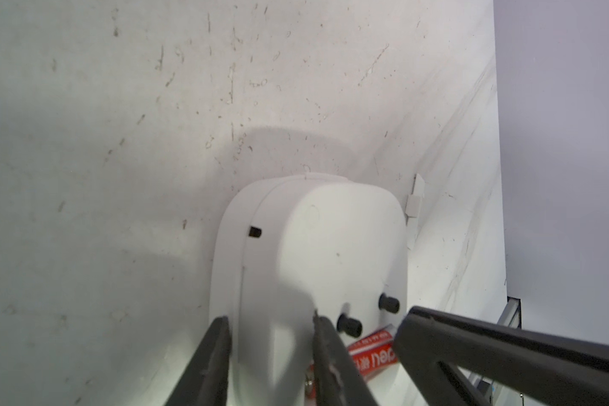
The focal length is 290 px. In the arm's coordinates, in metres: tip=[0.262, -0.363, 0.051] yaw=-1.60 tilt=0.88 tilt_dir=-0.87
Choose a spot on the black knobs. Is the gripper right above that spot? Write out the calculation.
Black knobs: pixel (349, 323)
Spot straight below the gripper: (274, 334)
Gap right in the image ≈ 0.028 m
Gap up in the image ≈ -0.001 m
Image right, in the arm's axes = (cos(yaw), sin(yaw)) = (cos(-1.60), sin(-1.60)) = (-0.029, -1.000)
Image up, in the arm's axes = (-sin(yaw), cos(yaw)) = (1.000, -0.029)
Move = gap right · image right + gap up · image up = 0.028 · (-0.029, -1.000) + (-0.001) · (1.000, -0.029) = (-0.002, -0.028) m
Goal = tip + move = (0.262, -0.363) + (-0.002, -0.028) = (0.260, -0.391) m
Length of the move = √((-0.002)² + (-0.028)²) = 0.028 m
Lined up (within 0.02 m)? 0.028 ≥ 0.02, so no
